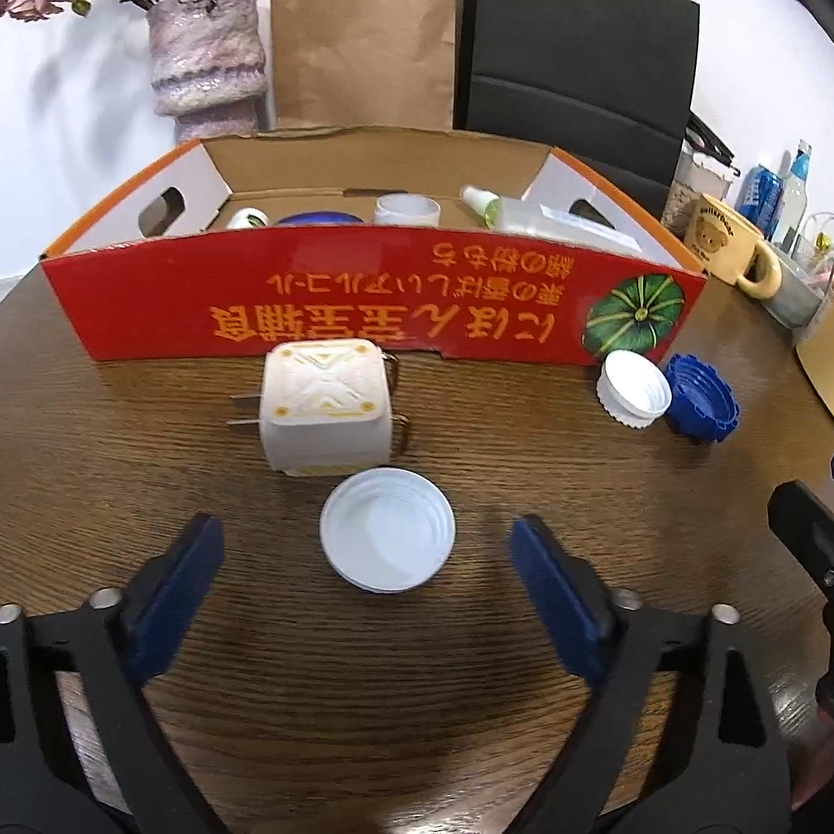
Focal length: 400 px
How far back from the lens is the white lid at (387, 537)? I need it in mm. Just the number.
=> 112
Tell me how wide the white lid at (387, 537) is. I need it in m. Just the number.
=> 0.041
